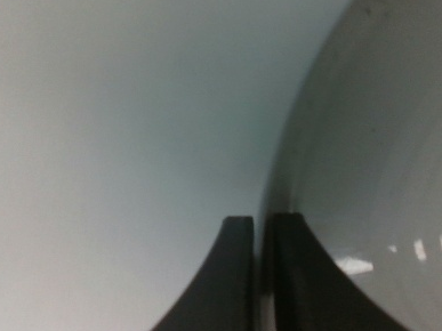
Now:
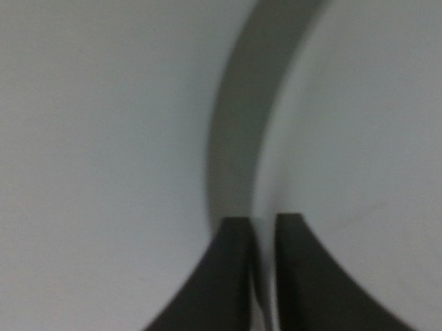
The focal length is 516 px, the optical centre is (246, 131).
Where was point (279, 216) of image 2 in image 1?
on the gripper
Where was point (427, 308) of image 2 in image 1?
out of view
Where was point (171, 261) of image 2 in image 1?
out of view
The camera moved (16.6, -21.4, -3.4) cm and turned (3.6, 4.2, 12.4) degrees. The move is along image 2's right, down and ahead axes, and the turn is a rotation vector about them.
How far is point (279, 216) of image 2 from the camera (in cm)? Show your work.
In image 1: it moves with the camera, so can't triangulate
Depth ≈ 11.4 cm
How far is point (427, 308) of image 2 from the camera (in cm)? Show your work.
In image 1: out of view, so can't triangulate
Depth ≈ 18.0 cm
